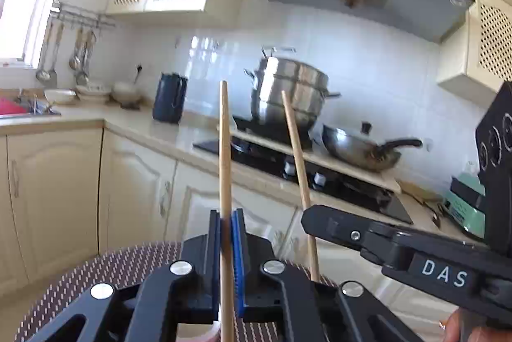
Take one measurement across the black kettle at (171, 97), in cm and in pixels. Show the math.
Actual size ≈ 13.0 cm
Opposite edges: (155, 94), (184, 100)
Size in pixels = sqrt((184 - 155)^2 + (100 - 94)^2) = 30 px
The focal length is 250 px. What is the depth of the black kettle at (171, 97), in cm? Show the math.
Distance = focal length * actual size / size in pixels = 250 * 13.0 / 30 = 108.3 cm
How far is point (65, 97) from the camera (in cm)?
100.1
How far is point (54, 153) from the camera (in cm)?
74.9
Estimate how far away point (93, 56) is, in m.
1.25
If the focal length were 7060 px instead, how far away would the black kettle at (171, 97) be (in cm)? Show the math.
Distance = focal length * actual size / size in pixels = 7060 * 13.0 / 30 = 3059.3 cm
